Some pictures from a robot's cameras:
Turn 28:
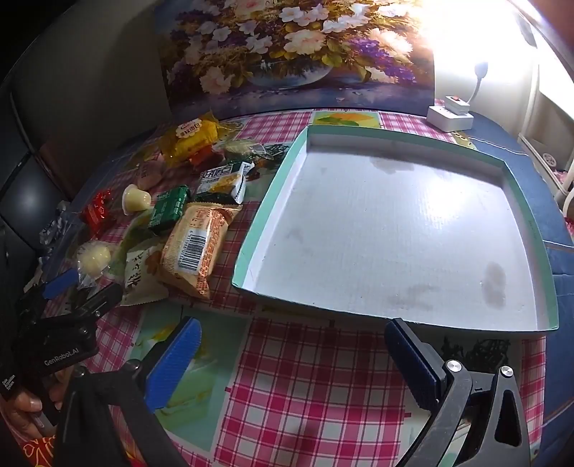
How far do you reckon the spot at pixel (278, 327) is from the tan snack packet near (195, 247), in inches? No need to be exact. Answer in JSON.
{"estimate_in": 4}

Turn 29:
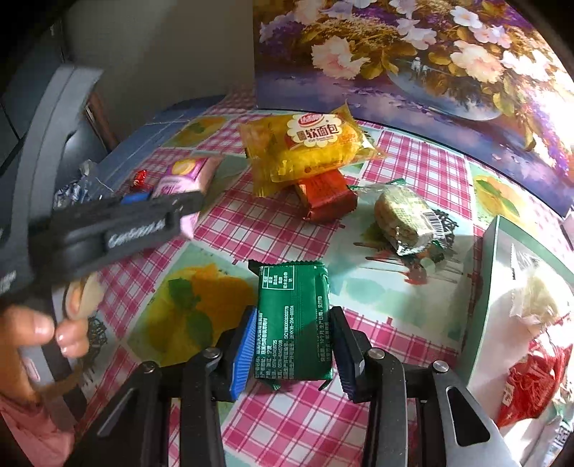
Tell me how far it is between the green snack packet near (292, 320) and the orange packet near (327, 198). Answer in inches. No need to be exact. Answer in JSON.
{"estimate_in": 4}

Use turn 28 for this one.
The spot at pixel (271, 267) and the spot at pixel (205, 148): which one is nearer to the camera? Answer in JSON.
{"estimate": "spot at pixel (271, 267)"}

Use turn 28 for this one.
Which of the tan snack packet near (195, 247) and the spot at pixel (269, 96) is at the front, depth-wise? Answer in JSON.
{"estimate": "tan snack packet near (195, 247)"}

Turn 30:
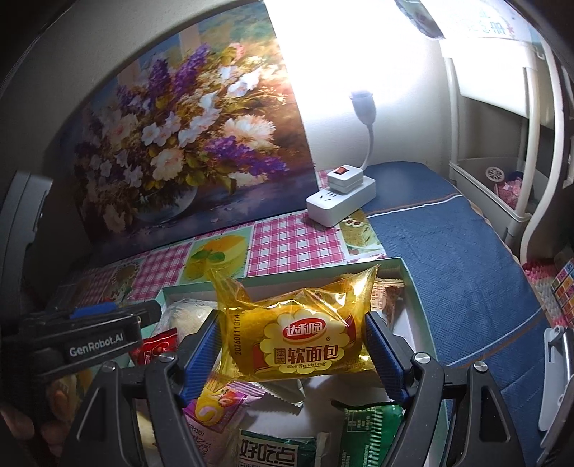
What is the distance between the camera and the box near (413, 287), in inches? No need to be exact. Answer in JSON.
{"estimate_in": 7}

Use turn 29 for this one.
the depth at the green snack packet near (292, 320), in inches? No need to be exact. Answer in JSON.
{"estimate_in": 4}

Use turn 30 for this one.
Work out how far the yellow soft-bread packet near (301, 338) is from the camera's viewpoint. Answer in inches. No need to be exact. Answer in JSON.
{"estimate_in": 4}

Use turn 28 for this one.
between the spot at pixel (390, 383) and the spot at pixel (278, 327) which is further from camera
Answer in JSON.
{"estimate": "spot at pixel (278, 327)"}

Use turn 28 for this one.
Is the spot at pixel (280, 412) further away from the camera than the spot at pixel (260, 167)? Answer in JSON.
{"estimate": false}

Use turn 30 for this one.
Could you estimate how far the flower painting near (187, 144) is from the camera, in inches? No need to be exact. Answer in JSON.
{"estimate_in": 12}

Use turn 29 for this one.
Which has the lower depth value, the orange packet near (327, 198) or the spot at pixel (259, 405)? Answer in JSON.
{"estimate": "spot at pixel (259, 405)"}

